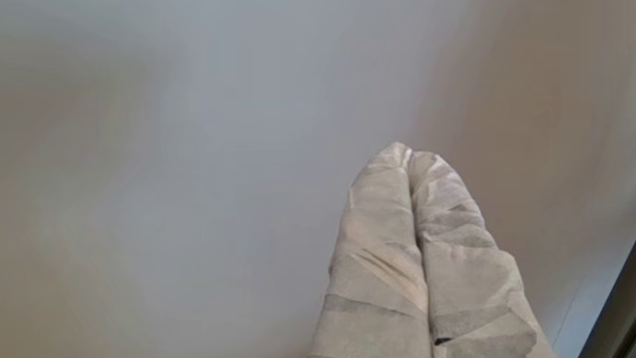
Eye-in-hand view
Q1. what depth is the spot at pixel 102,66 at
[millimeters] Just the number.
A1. 242

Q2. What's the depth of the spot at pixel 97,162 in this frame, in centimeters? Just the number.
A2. 26.9

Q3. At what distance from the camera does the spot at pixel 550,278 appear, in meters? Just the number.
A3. 0.513

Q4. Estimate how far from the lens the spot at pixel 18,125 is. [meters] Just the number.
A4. 0.245

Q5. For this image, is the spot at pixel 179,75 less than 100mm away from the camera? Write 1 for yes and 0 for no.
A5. 0

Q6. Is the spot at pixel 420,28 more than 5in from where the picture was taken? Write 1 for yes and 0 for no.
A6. 1

